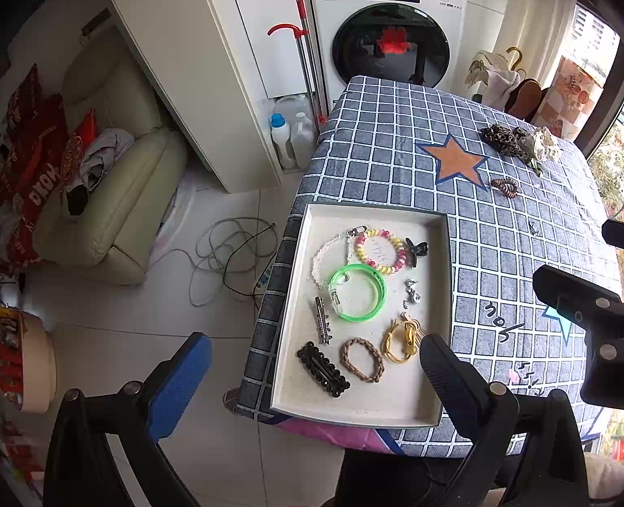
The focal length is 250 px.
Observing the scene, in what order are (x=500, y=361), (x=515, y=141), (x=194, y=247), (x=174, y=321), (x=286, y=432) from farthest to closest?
(x=194, y=247) → (x=174, y=321) → (x=286, y=432) → (x=515, y=141) → (x=500, y=361)

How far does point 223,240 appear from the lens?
1075 mm

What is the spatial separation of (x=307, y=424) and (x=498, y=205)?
0.471 m

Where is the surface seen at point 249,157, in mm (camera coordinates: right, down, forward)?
(-258, -396, 967)

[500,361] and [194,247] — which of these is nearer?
[500,361]

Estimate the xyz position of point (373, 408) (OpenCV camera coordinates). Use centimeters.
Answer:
(7.9, 19.8, 27.2)

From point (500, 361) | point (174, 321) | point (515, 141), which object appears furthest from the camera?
point (174, 321)

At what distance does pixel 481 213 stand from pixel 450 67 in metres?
0.904

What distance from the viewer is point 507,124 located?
439 millimetres

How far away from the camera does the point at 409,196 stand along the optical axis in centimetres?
38.7

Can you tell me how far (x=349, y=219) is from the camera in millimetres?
384

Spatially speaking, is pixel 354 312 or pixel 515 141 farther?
pixel 515 141

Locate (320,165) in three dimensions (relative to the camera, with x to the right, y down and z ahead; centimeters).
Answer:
(1.5, -16.1, 44.0)

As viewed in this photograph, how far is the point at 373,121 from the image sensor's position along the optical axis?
1.558 feet

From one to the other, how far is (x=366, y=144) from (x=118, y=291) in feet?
4.490

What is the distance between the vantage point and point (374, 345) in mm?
305

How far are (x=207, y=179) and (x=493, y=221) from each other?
130.4cm

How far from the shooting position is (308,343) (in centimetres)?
31.8

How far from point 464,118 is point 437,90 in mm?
135

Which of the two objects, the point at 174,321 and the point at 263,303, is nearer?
the point at 263,303

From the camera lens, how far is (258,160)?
98.8 centimetres

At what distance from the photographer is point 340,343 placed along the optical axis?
12.33 inches

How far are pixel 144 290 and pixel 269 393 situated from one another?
3.492ft
